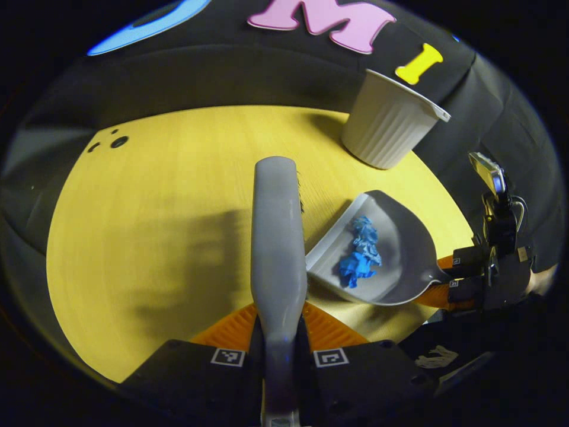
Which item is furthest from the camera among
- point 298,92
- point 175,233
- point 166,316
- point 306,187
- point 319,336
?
point 298,92

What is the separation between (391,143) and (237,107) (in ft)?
1.340

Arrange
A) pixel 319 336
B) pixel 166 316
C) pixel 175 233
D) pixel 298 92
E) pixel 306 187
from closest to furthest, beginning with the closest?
1. pixel 319 336
2. pixel 166 316
3. pixel 175 233
4. pixel 306 187
5. pixel 298 92

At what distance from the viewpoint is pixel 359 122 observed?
0.343 m

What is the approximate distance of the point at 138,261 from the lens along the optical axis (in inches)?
7.03

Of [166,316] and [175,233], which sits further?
[175,233]

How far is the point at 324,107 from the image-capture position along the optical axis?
1.709 ft

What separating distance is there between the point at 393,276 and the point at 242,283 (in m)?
0.217

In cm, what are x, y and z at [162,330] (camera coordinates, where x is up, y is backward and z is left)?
(-15.3, -14.4, 14.0)

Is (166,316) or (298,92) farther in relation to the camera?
(298,92)

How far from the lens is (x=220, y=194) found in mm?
265

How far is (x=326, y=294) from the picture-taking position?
0.215 metres

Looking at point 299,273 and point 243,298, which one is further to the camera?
point 243,298

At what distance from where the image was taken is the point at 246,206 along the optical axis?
10.35 inches

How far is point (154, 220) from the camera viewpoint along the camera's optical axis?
0.707ft

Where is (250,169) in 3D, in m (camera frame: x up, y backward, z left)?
(0.083, -0.306, 0.057)

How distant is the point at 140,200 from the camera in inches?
8.89

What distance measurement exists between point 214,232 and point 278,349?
18.1cm

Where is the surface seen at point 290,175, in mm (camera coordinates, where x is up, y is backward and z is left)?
(34, -143, -4)

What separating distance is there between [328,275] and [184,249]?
0.610ft

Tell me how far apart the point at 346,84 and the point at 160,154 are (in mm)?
528

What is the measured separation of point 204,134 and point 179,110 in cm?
19.4

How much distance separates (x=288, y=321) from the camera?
9.5 cm
